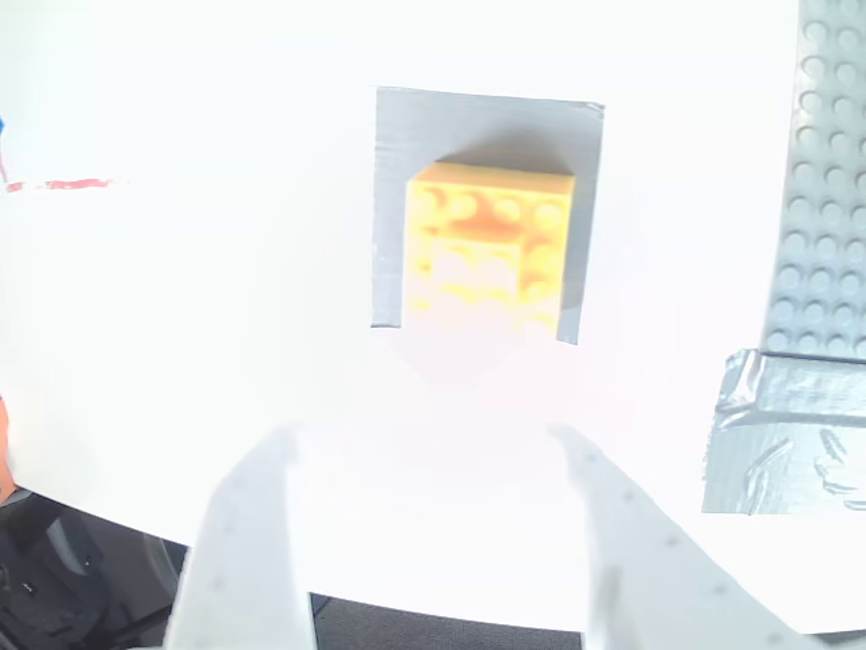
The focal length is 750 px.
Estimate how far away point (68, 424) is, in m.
0.22
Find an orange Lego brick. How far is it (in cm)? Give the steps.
Location: (485, 226)
Opposite edges: (407, 243), (565, 253)
Span in the image = √((565 - 407)² + (253 - 243)²) = 158 px
Physical span ≈ 3.2 cm
Depth = focal length · physical span / span in the image = 750 · 3.2 / 158 = 15.2 cm
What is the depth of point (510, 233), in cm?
14.1
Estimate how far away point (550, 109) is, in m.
0.15
